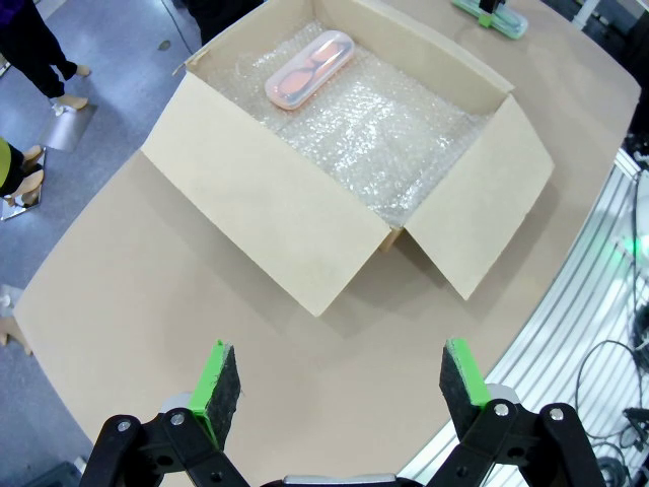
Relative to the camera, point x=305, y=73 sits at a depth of 0.503 meters.
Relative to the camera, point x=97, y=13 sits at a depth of 1.985 meters.
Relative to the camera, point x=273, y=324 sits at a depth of 0.452 meters.
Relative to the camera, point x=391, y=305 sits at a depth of 0.452 meters.
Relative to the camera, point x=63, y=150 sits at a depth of 1.679 meters.
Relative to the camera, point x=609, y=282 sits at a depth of 0.590 meters.
